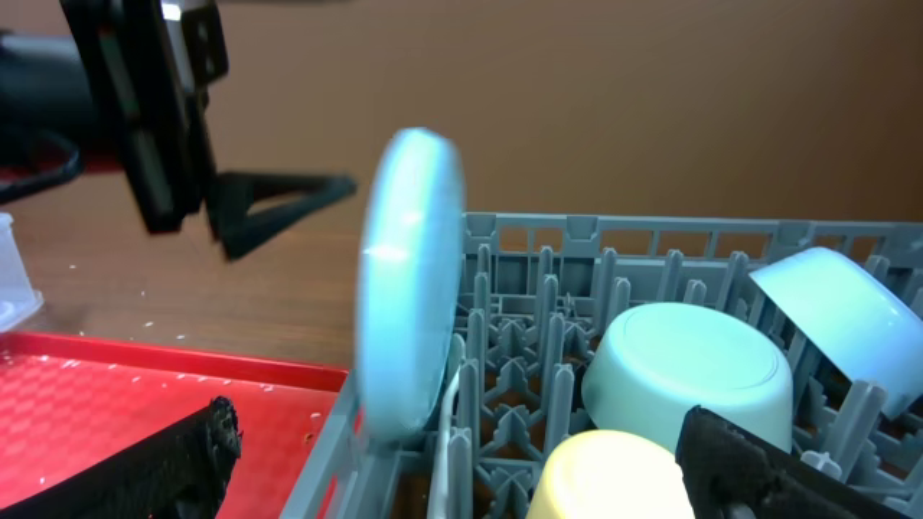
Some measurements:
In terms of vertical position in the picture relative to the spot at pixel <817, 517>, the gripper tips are further up.
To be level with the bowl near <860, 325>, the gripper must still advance 157 mm.
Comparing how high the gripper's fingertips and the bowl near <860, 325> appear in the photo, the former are lower.
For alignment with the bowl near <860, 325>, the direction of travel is right.
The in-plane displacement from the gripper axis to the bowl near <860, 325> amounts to 231 mm to the right and 75 mm down.
